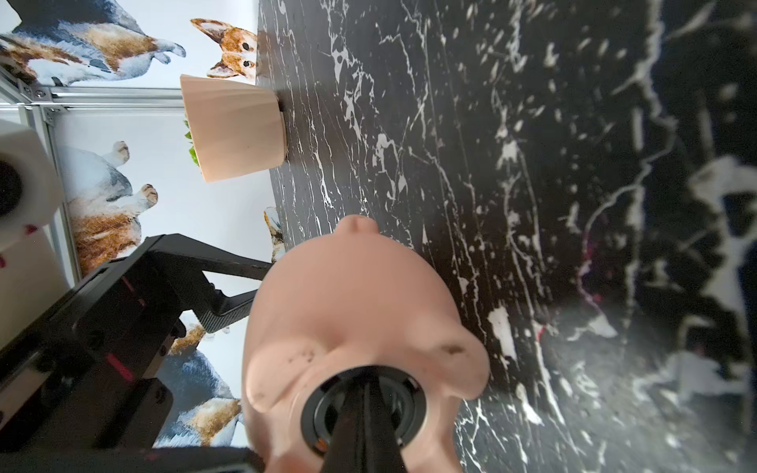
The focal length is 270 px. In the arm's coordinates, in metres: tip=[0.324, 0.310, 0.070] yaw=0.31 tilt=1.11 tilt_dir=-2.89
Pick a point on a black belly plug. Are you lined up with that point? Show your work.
Black belly plug: pixel (311, 410)
Where the gripper would land if it went straight down: (369, 390)
Gap right in the picture ≈ 0.003 m
Gap up in the picture ≈ 0.005 m, ignoring height (the point only appears below the landing spot because of the viewpoint)
Picture right, in the arm's axes = (cos(yaw), sin(yaw)) = (cos(0.31), sin(0.31)) = (0.952, 0.305)
Picture up, in the arm's axes = (-sin(yaw), cos(yaw)) = (-0.305, 0.952)
Move = gap right × picture right + gap up × picture up = 0.003 × (0.952, 0.305) + 0.005 × (-0.305, 0.952) = (0.001, 0.006) m
Target = tip + move = (0.324, 0.310) + (0.001, 0.006) = (0.325, 0.316) m
Distance to move = √(0.001² + 0.006²) = 0.006 m
Lined up (within 0.02 m)? 0.006 < 0.02, so yes
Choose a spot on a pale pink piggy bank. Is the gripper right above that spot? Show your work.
Pale pink piggy bank: pixel (351, 295)
Where the gripper would land if it went straight down: (369, 390)
Gap right in the picture ≈ -0.004 m
Gap up in the picture ≈ 0.036 m
Picture right, in the arm's axes = (cos(yaw), sin(yaw)) = (cos(0.31), sin(0.31)) = (0.952, 0.305)
Picture up, in the arm's axes = (-sin(yaw), cos(yaw)) = (-0.305, 0.952)
Move = gap right × picture right + gap up × picture up = -0.004 × (0.952, 0.305) + 0.036 × (-0.305, 0.952) = (-0.015, 0.033) m
Target = tip + move = (0.324, 0.310) + (-0.015, 0.033) = (0.309, 0.343) m
Distance to move = √((-0.015)² + 0.033²) = 0.036 m
Lined up (within 0.02 m)? 0.036 ≥ 0.02, so no
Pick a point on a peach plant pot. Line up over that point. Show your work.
Peach plant pot: pixel (233, 127)
Where the gripper would land if it went straight down: (369, 390)
Gap right in the picture ≈ -0.357 m
Gap up in the picture ≈ 0.070 m
Picture right, in the arm's axes = (cos(yaw), sin(yaw)) = (cos(0.31), sin(0.31)) = (0.952, 0.305)
Picture up, in the arm's axes = (-sin(yaw), cos(yaw)) = (-0.305, 0.952)
Move = gap right × picture right + gap up × picture up = -0.357 × (0.952, 0.305) + 0.070 × (-0.305, 0.952) = (-0.361, -0.042) m
Target = tip + move = (0.324, 0.310) + (-0.361, -0.042) = (-0.037, 0.268) m
Distance to move = √((-0.361)² + (-0.042)²) = 0.363 m
Lined up before the move (within 0.02 m)? 0.363 ≥ 0.02, so no
